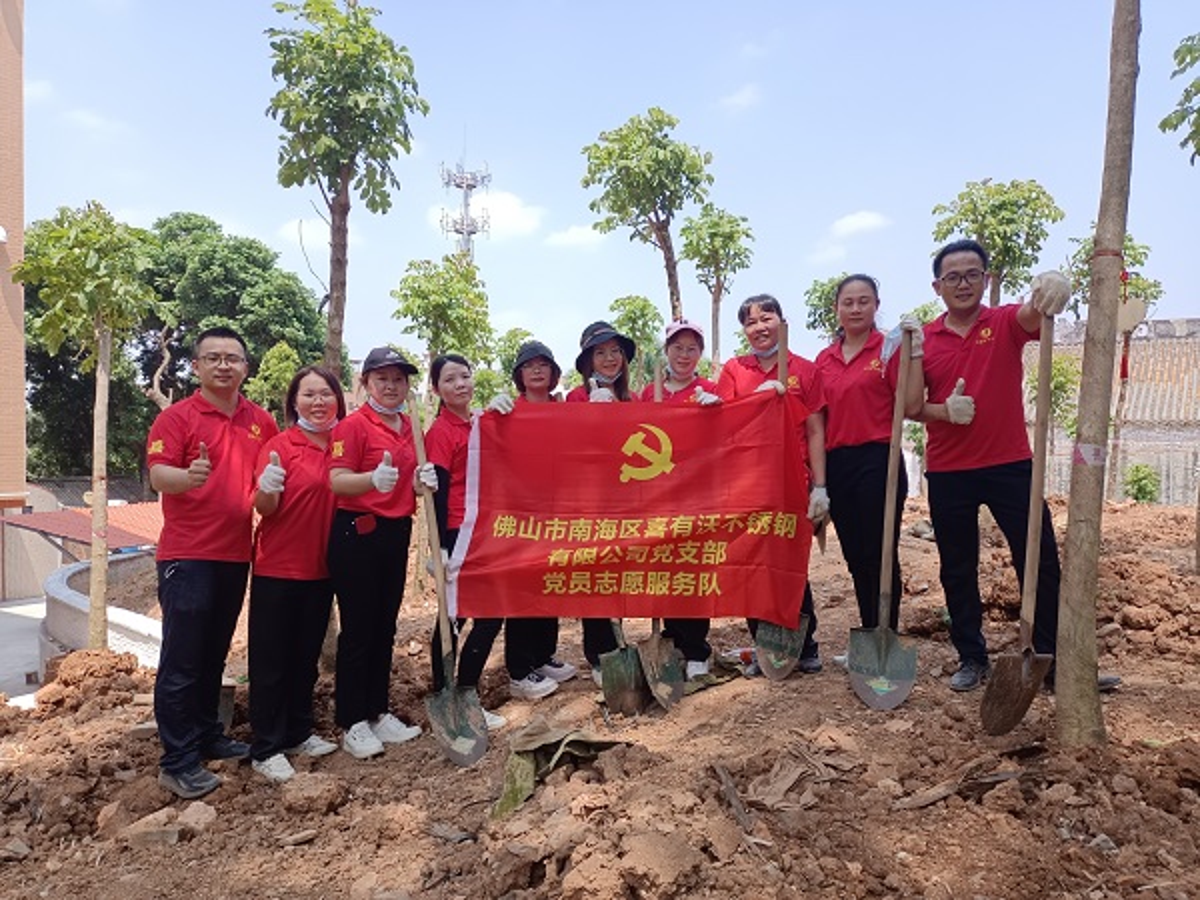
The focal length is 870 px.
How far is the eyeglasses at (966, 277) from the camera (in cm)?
315.0
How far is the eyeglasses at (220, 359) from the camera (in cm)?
317.0
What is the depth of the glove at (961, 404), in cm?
300.0
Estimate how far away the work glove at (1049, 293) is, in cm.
295.0
